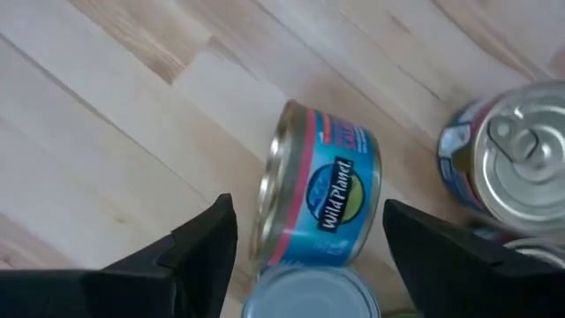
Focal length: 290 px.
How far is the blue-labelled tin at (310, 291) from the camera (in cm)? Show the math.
Real size ≈ 7.2 cm
Endpoints: (252, 291), (370, 291)
Size in the image = 370 - 252 = 118 px
Distance from the camera = focal length * real size / size in the image = 290 * 7.2 / 118 = 17.7 cm
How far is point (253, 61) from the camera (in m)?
0.19
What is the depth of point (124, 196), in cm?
19.3
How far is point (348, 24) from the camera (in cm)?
18.8
